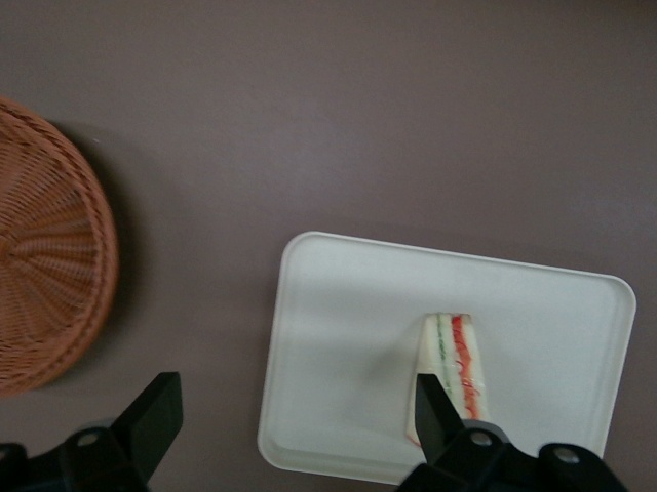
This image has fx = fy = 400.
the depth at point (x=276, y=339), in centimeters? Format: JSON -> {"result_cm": 42.9}
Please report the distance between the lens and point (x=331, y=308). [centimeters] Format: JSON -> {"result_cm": 42.7}
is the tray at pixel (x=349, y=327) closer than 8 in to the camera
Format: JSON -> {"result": false}
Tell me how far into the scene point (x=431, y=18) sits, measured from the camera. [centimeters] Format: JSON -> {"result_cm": 40.1}
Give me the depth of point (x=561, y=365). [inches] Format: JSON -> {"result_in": 17.0}
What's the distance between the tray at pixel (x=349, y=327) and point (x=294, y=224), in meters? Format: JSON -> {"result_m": 0.125}
